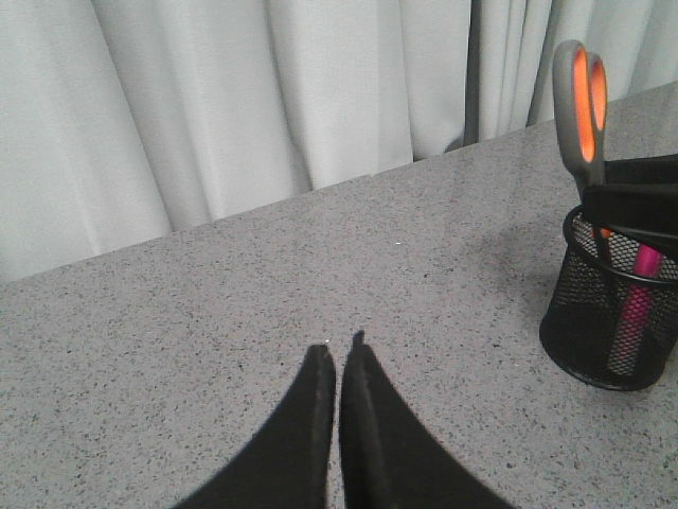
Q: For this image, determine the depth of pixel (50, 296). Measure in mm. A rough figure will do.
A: approx. 439 mm
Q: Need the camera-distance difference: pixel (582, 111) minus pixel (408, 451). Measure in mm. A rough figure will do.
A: approx. 193 mm
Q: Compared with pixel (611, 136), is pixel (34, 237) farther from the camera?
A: nope
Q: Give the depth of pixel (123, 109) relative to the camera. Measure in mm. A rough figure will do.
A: approx. 433 mm
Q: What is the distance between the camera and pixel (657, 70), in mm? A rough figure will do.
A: approx. 770 mm
